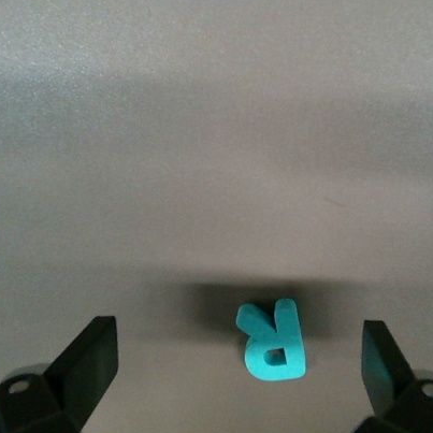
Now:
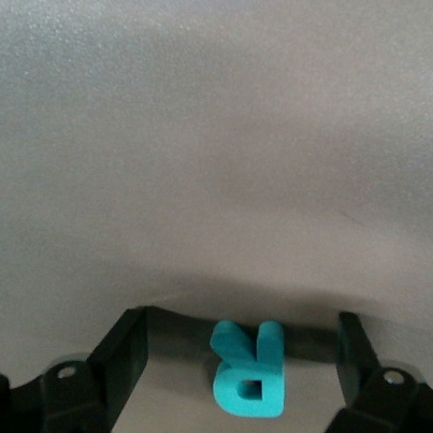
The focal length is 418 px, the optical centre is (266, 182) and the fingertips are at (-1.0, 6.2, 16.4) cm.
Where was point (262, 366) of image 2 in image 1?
[283, 337]
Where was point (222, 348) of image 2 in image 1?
[247, 326]
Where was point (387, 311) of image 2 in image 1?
[378, 274]
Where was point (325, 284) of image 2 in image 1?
[322, 260]
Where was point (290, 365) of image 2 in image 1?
[306, 333]
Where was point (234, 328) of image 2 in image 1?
[255, 308]
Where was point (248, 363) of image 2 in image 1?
[271, 336]
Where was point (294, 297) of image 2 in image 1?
[298, 274]
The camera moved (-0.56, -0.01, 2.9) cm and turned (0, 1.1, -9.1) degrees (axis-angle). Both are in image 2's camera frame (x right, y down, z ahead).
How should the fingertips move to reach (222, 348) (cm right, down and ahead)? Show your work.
Match in image 1: (247, 326)
Lens distortion: small
With the camera's turn undone = (247, 326) rotated by (0, -1.1, 9.1) degrees = (216, 321)
Parallax in y = 321 − 348 = -27 px
Pixels from centre = 321 − 182 = 139 px
Depth = (focal length × move down − pixels from centre × move ahead) / parallax = (418 × (-0.01) − 139 × 2.9) / (-27) = (-4.18 − 403.1) / (-27) = -407.28 / (-27) = 15.1 cm
Right of the camera = (x − centre x) × depth / focal length = (222 − 266) × 15.1 / 418 = -1.6 cm
Down from the camera = (y − centre y) × depth / focal length = (348 − 182) × 15.1 / 418 = 6.0 cm
Offset = (right, down, depth) − fingertips = (-1.6, 6.0, 15.1) − (-1.0, 6.2, 16.4) = (-0.6, -0.2, -1.3) cm
If I closed now, would that point be between the fingertips? yes
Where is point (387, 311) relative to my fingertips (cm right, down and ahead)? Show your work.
Match in image 1: (378, 274)
Lens distortion: small
With the camera's turn undone = (378, 274) rotated by (0, -1.1, 9.1) degrees = (354, 289)
Parallax in x = 354 − 387 = -33 px
Pixels from centre = 354 − 266 = 88 px
Depth = (focal length × move right − pixels from centre × move ahead) / parallax = (418 × (-0.56) − 88 × 2.9) / (-33) = (-234.08 − 255.2) / (-33) = -489.28 / (-33) = 14.8 cm
Right of the camera = (x − centre x) × depth / focal length = (387 − 266) × 14.8 / 418 = 4.3 cm
Down from the camera = (y − centre y) × depth / focal length = (311 − 182) × 14.8 / 418 = 4.6 cm
Offset = (right, down, depth) − fingertips = (4.3, 4.6, 14.8) − (-1.0, 6.2, 16.4) = (5.3, -1.6, -1.6) cm
If I closed now, would that point be between the fingertips? no
